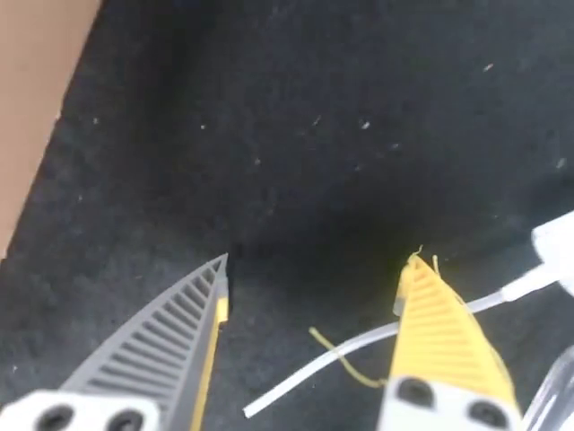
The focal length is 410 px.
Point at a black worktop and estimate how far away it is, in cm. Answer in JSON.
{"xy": [359, 108], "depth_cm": 11.6}
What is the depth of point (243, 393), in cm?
14.4
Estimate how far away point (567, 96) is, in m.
0.11
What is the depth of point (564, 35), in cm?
11.0
